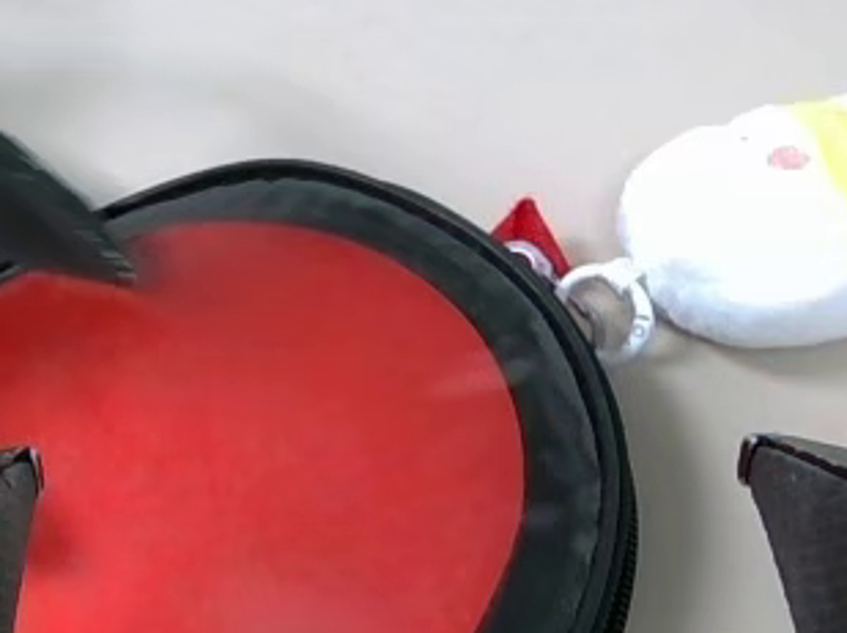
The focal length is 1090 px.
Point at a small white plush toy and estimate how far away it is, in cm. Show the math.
Location: (804, 223)
Edge pixels: (787, 104), (821, 340)
Size in the image = √((821 - 787)² + (340 - 104)²) = 238 px
Actual size ≈ 5.0 cm
Depth = focal length × actual size / size in the image = 1090 × 5.0 / 238 = 22.9 cm
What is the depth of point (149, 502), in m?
0.220
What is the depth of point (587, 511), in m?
0.194
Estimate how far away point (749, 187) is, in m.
0.216
